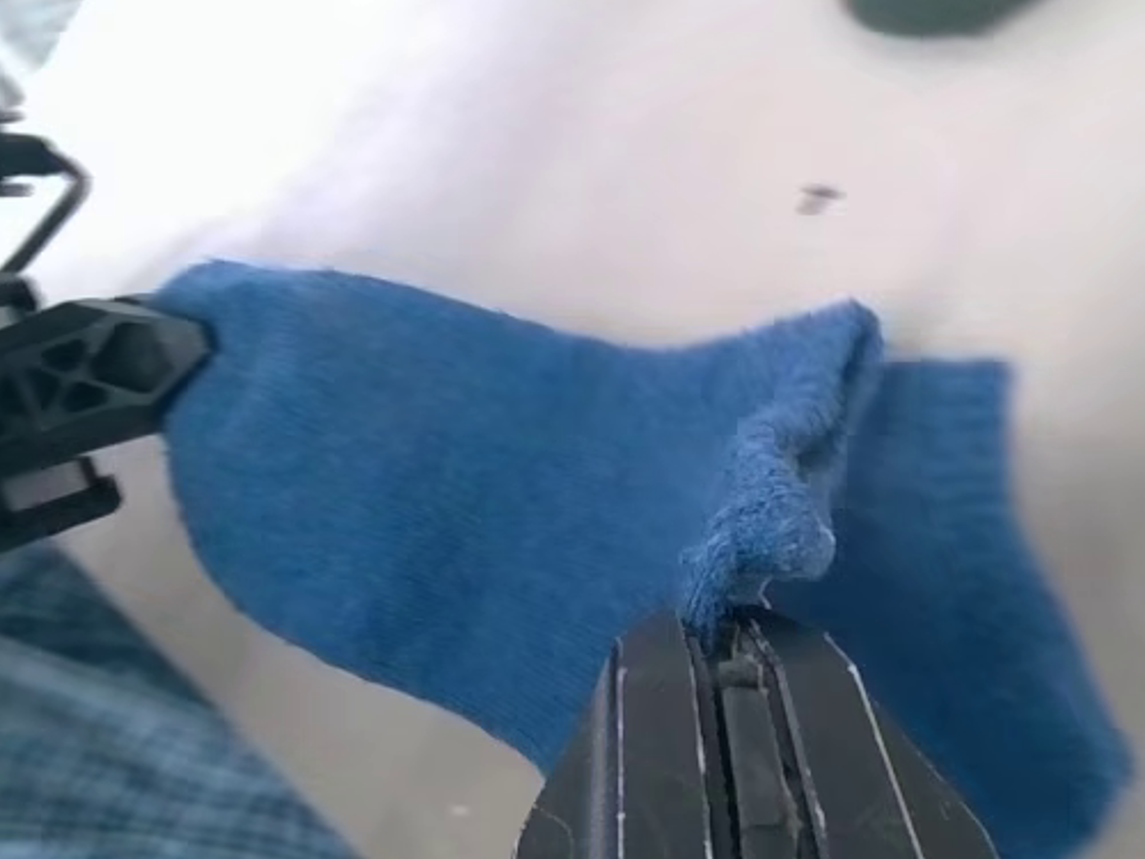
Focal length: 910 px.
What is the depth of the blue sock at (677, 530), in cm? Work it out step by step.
Actual size: about 16.3 cm
Edge pixels: (170, 416), (1059, 617)
Apparent size = sqrt((1059 - 170)^2 + (617 - 416)^2) = 911 px
Distance = focal length * actual size / apparent size = 910 * 16.3 / 911 = 16.3 cm
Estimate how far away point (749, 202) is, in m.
0.201
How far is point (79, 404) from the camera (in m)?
0.182
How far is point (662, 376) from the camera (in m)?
0.165
